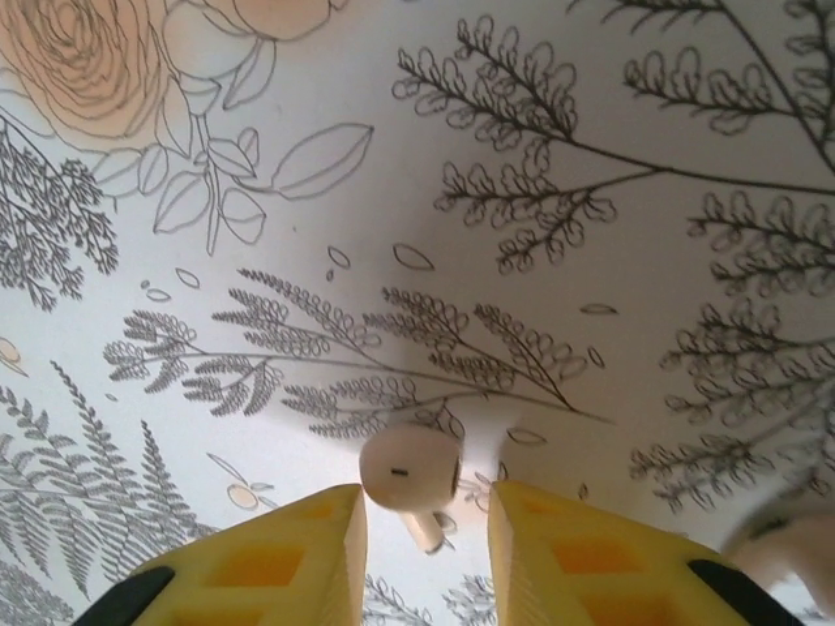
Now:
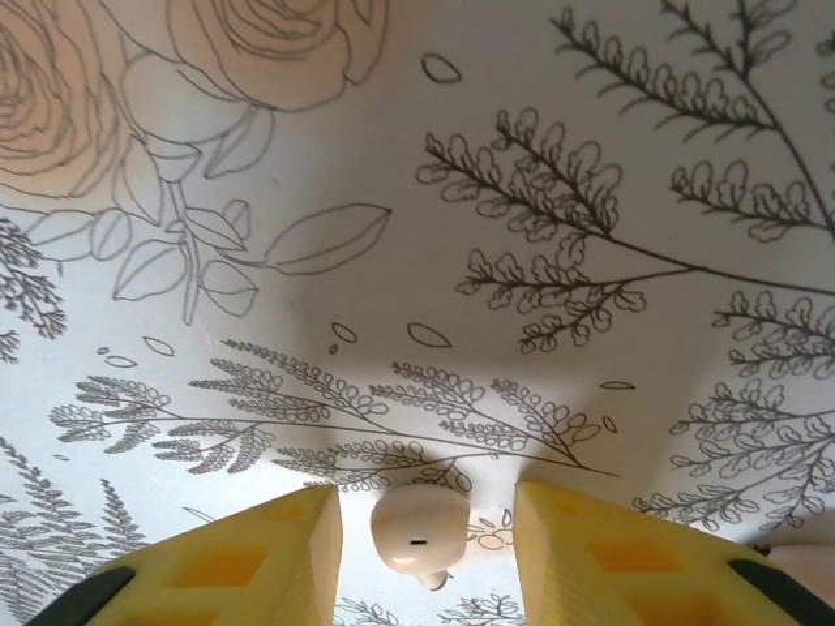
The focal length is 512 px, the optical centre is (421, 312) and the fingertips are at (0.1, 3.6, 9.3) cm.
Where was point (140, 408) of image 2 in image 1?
[172, 344]
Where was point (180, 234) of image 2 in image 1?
[205, 164]
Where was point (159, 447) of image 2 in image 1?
[188, 386]
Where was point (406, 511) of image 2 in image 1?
[397, 450]
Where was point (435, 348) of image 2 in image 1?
[419, 271]
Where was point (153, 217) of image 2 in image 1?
[184, 150]
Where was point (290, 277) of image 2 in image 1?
[291, 201]
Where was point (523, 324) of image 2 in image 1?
[499, 240]
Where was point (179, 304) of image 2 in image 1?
[204, 234]
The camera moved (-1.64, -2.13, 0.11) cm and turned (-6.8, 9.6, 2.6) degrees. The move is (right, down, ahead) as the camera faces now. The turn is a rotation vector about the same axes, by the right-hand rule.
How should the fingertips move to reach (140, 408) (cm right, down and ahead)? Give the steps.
Match in image 1: (172, 344)
Lens distortion: small
Without the rotation = (172, 344) rotated by (6.8, -9.6, -2.6) degrees = (56, 298)
Shift in y = 298 - 408 = -110 px
Pixels from centre = 298 - 312 = -14 px
Depth = (focal length · move down - pixels from centre · move ahead) / shift = (512 · (-2.13) - (-14) · 0.11) / (-110) = (-1090.56 - (-1.54)) / (-110) = -1089.02 / (-110) = 9.9 cm
Right of the camera = (x - centre x) · depth / focal length = (140 - 421) · 9.9 / 512 = -5.4 cm
Down from the camera = (y - centre y) · depth / focal length = (408 - 312) · 9.9 / 512 = 1.9 cm
Offset = (right, down, depth) - fingertips = (-5.4, 1.9, 9.9) - (0.1, 3.6, 9.3) = (-5.5, -1.7, 0.6) cm
Between the fingers? no
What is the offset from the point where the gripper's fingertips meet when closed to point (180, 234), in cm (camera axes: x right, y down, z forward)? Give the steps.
Match in image 1: (205, 164)
Lens distortion: small
Without the rotation = (205, 164) rotated by (6.8, -9.6, -2.6) degrees = (73, 91)
Shift in y = 91 - 234 = -143 px
Pixels from centre = 91 - 312 = -221 px
Depth = (focal length · move down - pixels from centre · move ahead) / shift = (512 · (-2.13) - (-221) · 0.11) / (-143) = (-1090.56 - (-24.31)) / (-143) = -1066.25 / (-143) = 7.5 cm
Right of the camera = (x - centre x) · depth / focal length = (180 - 421) · 7.5 / 512 = -3.5 cm
Down from the camera = (y - centre y) · depth / focal length = (234 - 312) · 7.5 / 512 = -1.1 cm
Offset = (right, down, depth) - fingertips = (-3.5, -1.1, 7.5) - (0.1, 3.6, 9.3) = (-3.6, -4.7, -1.8) cm
Between the fingers? no
